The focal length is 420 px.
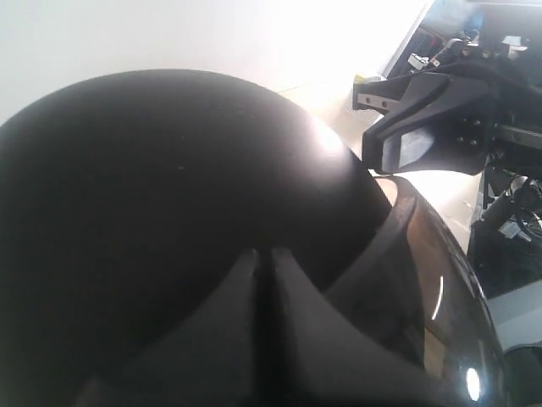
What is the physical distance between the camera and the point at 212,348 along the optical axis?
0.217 ft

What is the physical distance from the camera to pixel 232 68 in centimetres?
98.8

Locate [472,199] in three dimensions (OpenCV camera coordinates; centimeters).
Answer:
(57.9, 4.2, 120.1)

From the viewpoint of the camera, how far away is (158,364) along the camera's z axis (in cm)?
6.1

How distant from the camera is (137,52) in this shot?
704 millimetres

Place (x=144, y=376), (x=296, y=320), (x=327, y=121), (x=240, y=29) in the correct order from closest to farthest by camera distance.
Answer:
1. (x=144, y=376)
2. (x=296, y=320)
3. (x=240, y=29)
4. (x=327, y=121)

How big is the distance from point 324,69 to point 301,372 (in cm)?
152.1

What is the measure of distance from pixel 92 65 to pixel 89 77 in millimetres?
21

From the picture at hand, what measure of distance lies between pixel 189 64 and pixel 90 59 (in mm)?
242

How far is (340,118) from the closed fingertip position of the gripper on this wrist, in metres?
1.273

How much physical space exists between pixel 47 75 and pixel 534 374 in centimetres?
72.7

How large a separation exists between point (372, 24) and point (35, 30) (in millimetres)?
1341

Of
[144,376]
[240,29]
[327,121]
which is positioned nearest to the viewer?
[144,376]

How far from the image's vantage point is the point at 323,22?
4.059ft

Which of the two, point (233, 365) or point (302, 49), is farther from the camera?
point (302, 49)

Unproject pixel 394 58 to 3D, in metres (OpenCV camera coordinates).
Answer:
(0.714, -0.719, 2.400)

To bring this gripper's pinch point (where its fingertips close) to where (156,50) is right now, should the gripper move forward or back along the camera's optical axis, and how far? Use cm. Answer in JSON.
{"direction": "forward", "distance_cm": 61.8}

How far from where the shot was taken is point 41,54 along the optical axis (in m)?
0.564

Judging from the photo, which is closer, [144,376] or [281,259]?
[144,376]

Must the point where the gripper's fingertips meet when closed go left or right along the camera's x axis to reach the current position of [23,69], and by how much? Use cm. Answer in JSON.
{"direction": "left", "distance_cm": 32.7}

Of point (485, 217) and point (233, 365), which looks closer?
point (233, 365)

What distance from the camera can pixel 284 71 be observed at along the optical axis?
1.238m

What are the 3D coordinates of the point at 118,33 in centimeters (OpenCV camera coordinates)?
(-23.1, -23.2, 64.6)

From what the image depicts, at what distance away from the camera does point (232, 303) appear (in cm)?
8.5

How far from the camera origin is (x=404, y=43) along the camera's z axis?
7.823ft

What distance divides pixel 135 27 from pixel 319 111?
0.765 m

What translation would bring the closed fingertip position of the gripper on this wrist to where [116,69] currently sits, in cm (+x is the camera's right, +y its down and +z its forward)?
(-25.3, -22.2, 57.2)
